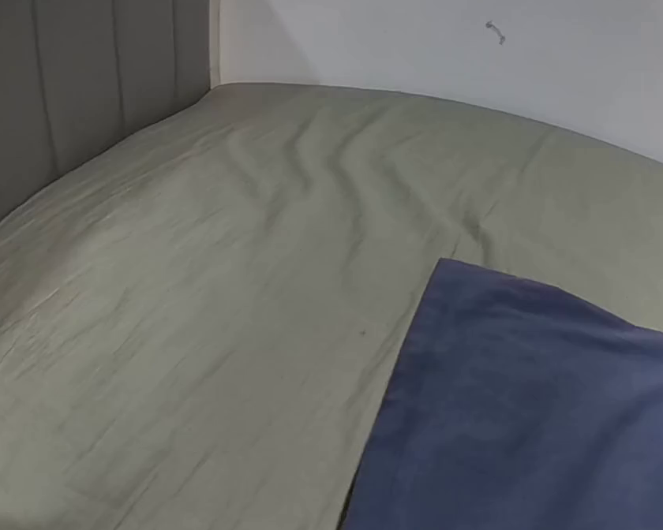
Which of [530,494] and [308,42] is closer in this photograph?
[530,494]

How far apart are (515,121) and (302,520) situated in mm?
810

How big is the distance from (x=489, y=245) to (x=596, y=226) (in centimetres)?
16.7

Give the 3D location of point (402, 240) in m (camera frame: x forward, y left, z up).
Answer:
(0.402, -0.062, 0.023)

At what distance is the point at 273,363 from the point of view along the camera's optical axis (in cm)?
27.8

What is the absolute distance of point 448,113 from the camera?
31.01 inches

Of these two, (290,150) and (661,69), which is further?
(661,69)

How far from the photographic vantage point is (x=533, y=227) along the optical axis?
0.439 metres

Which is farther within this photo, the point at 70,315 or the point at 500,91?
the point at 500,91

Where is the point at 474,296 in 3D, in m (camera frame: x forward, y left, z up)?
(0.332, -0.109, -0.022)

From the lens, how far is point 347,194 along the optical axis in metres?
0.474

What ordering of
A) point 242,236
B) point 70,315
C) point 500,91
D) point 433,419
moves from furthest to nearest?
point 500,91 → point 242,236 → point 70,315 → point 433,419

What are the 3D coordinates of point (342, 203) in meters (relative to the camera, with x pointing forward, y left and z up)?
(0.458, -0.009, 0.063)

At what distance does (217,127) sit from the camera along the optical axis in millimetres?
696

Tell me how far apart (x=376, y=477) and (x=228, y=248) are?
0.245 m

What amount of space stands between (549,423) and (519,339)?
2.91 inches

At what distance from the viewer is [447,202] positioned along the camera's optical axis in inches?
18.59

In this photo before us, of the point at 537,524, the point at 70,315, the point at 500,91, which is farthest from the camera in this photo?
the point at 500,91

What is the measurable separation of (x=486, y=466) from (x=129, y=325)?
0.263m

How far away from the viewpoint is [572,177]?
585 millimetres

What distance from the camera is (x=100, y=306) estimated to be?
0.334m

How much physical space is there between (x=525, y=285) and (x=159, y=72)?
0.750 meters

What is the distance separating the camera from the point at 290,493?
20.4 centimetres
